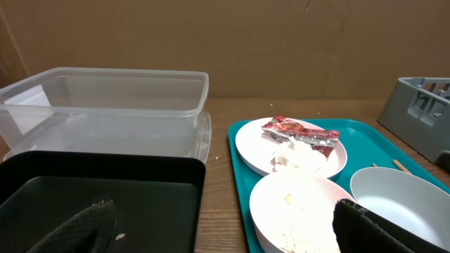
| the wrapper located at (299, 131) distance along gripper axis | 29.2 cm |
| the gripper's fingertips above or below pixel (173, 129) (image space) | Below |
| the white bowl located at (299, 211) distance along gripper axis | 13.6 cm |
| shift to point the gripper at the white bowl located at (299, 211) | 9.1 cm to the right / 14.5 cm down |
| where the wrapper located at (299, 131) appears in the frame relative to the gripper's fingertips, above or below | Above |
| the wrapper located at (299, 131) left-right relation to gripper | Right |
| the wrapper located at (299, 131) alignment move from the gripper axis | 13.1 cm to the right / 11.4 cm down |
